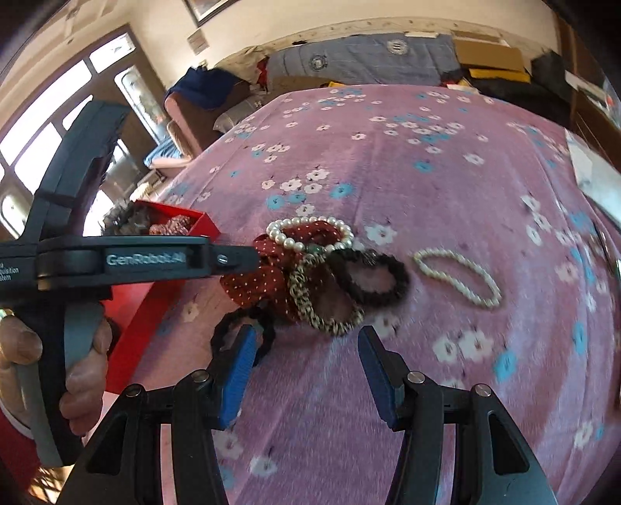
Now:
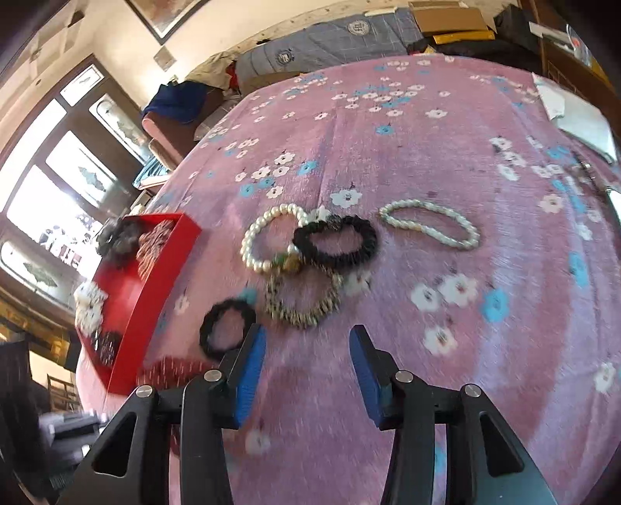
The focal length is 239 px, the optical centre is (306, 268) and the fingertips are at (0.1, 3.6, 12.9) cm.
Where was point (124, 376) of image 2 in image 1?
[119, 373]
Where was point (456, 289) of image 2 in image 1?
[474, 345]
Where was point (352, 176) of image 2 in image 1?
[388, 211]
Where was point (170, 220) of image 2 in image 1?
[186, 217]
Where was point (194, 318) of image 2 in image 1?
[204, 329]
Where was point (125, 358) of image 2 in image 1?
[124, 354]
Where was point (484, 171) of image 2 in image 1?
[513, 230]
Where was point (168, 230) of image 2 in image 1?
[185, 228]
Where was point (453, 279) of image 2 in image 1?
[472, 335]
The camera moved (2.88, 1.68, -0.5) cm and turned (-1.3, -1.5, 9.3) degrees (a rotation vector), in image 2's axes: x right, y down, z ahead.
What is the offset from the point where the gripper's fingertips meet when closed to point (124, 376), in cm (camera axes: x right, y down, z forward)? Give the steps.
In image 1: (119, 373)
Lens distortion: too large to triangulate
Depth ~ 18.6 cm
Right of the camera ~ -20.2 cm
Down from the camera ~ 12.0 cm
From the fingertips = (right, down, depth) - fingertips = (-20.2, 12.0, 18.6) - (0.1, 3.6, 12.9) = (-20.3, 8.4, 5.7) cm
Would the fingertips close on that exact spot? no
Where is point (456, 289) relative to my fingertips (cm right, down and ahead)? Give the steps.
In image 1: (474, 345)
Lens distortion: too large to triangulate
Depth ~ 12.8 cm
Right of the camera ~ 9.4 cm
Down from the camera ~ 1.3 cm
From the fingertips = (right, down, depth) - fingertips = (9.4, 1.3, 12.8) - (0.1, 3.6, 12.9) = (9.3, -2.3, -0.1) cm
Would the fingertips close on that exact spot? no
